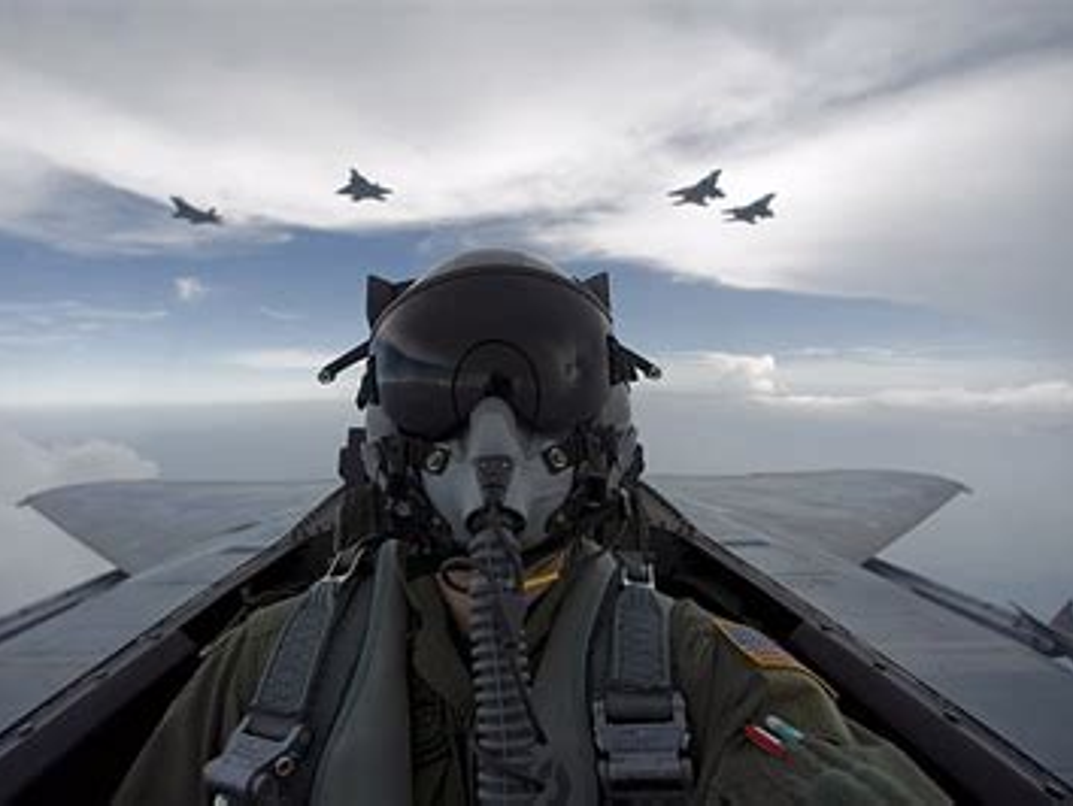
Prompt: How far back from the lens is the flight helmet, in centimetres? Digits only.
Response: 74.8

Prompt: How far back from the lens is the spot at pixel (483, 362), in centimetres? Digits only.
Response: 75.7

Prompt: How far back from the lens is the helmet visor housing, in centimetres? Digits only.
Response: 76.1

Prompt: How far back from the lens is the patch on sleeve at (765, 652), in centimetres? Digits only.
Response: 67.3

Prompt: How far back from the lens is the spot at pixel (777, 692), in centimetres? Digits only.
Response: 63.1

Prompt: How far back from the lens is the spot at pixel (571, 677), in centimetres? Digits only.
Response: 68.0

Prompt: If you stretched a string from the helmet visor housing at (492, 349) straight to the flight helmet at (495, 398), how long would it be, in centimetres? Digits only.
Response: 5.0

